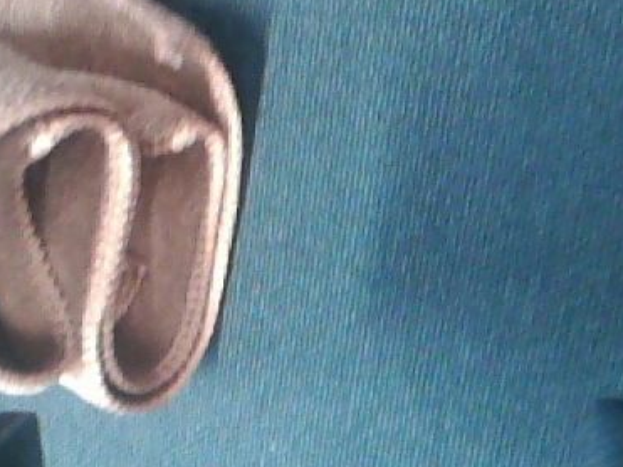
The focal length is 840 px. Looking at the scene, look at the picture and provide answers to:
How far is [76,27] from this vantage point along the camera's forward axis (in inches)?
7.71

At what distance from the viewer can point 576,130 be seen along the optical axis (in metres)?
0.16

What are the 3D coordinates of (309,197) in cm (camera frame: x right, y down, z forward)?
(0.0, -0.8, 18.4)

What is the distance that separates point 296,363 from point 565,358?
0.06 meters

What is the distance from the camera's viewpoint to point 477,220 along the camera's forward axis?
0.550 ft

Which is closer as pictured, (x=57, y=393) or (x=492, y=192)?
(x=492, y=192)

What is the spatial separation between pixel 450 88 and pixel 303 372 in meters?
0.07

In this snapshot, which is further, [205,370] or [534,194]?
[205,370]

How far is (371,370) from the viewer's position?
0.18m

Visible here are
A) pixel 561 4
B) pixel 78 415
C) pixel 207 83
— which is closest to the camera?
pixel 561 4

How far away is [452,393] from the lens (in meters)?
0.18

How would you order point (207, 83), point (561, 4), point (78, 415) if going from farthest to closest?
point (78, 415) > point (207, 83) > point (561, 4)

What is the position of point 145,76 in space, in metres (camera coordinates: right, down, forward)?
(-0.037, -0.035, 0.188)

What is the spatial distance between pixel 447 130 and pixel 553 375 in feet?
0.17

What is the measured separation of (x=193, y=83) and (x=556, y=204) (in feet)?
0.26

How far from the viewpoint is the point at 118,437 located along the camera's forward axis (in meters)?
0.22

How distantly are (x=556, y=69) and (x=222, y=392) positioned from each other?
0.11 metres

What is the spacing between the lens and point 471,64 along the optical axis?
16.4cm

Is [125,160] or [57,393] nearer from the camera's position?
[125,160]

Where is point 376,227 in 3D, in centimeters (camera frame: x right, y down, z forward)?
(1.4, -0.1, 17.8)

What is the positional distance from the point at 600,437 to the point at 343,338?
0.08m

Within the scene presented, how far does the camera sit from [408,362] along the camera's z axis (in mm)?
179

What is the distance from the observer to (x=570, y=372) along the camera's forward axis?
164mm
